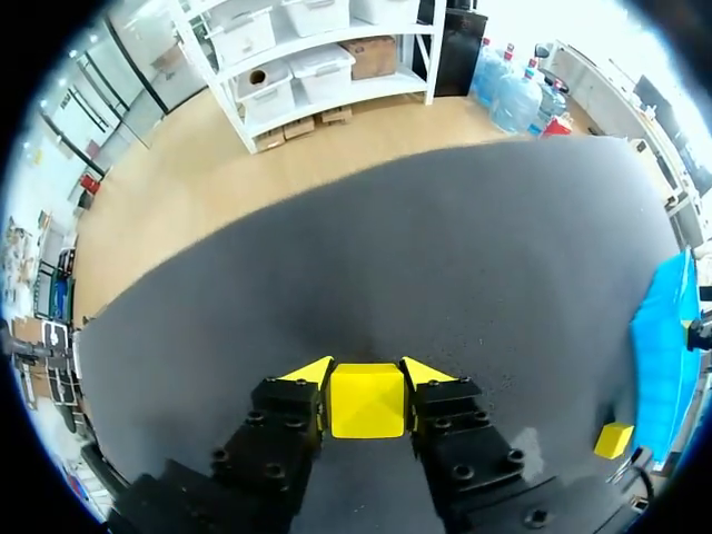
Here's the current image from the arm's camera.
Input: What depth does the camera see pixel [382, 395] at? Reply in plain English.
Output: Looking through the camera, pixel [382, 395] is about 9.1 cm away.
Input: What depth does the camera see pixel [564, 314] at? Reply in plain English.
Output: Looking through the camera, pixel [564, 314] is about 12.9 cm away.
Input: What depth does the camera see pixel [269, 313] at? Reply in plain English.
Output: Looking through the camera, pixel [269, 313] is about 14.0 cm away.
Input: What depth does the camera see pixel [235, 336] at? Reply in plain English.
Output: Looking through the camera, pixel [235, 336] is about 13.7 cm away.
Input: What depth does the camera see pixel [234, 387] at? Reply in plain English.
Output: Looking through the camera, pixel [234, 387] is about 12.8 cm away.
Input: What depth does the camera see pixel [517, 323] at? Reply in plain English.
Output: Looking through the camera, pixel [517, 323] is about 13.1 cm away.
